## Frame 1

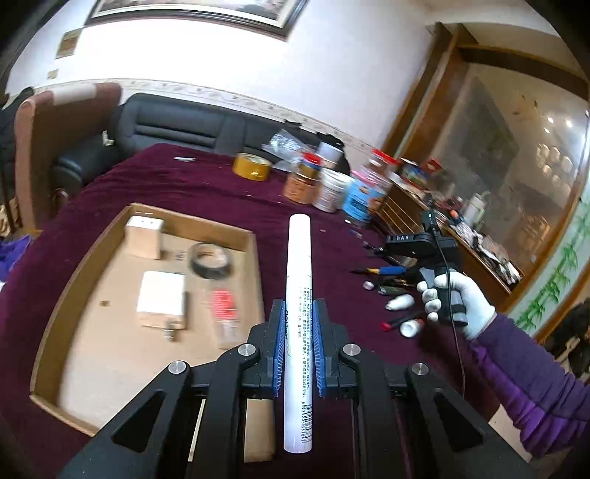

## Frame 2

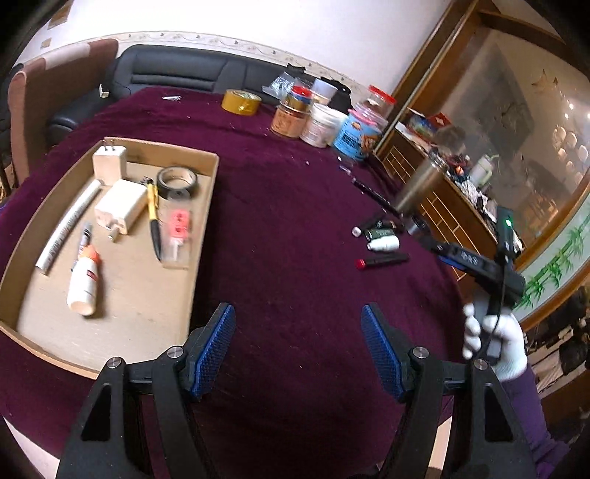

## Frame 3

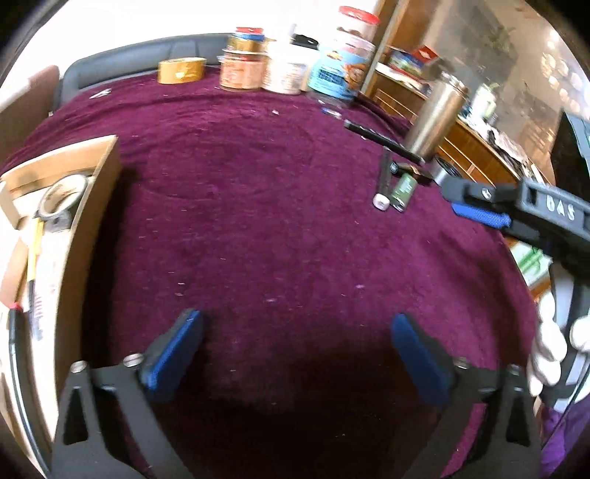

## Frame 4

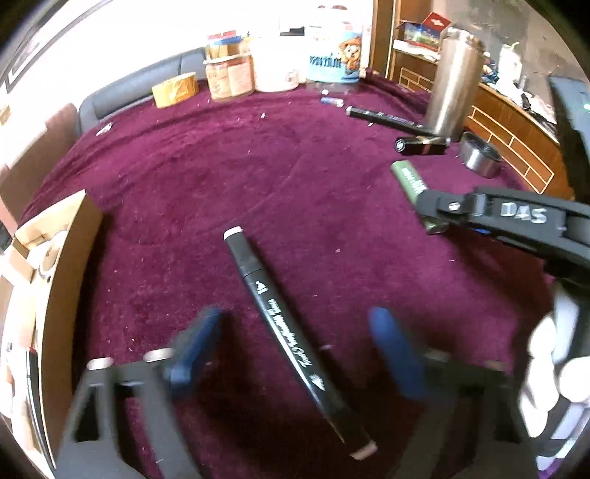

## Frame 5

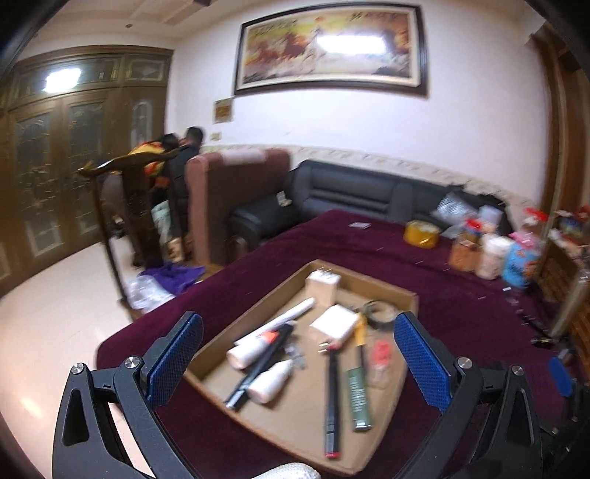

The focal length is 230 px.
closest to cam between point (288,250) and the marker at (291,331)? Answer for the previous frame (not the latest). marker at (291,331)
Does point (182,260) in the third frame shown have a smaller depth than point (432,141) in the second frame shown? yes
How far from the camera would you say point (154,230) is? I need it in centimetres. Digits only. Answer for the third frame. 13.8
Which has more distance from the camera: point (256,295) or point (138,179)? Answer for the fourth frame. point (138,179)
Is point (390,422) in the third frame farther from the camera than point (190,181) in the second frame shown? no
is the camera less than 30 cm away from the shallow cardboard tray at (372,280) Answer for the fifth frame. no
